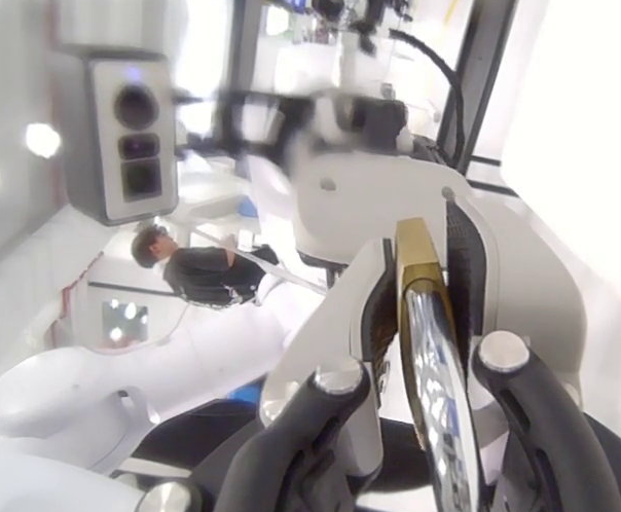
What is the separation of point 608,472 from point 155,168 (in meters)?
0.206

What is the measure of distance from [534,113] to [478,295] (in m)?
0.571

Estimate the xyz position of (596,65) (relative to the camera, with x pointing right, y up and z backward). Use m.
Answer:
(0.281, 0.193, -0.443)

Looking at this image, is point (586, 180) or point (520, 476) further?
point (586, 180)

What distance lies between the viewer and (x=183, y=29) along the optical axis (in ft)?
17.581

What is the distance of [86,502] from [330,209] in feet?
1.160

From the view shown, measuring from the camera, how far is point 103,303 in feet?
18.578

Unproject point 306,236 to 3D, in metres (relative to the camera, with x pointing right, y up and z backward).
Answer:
(-0.001, 0.006, -0.155)

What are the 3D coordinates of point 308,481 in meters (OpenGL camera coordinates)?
(0.000, -0.034, -0.076)

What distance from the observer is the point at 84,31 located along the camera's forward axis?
5151 mm

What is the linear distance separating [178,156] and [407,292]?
0.172 metres

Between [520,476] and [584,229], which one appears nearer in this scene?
[520,476]

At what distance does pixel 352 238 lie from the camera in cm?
15.3

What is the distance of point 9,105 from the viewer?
4.893 metres

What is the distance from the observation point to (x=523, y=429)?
0.239 ft

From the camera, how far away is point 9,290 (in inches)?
197.67

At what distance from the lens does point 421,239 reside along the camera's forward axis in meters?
0.109

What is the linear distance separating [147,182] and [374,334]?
0.512 ft

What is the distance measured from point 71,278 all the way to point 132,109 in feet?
18.113

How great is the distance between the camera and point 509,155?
65.0 centimetres
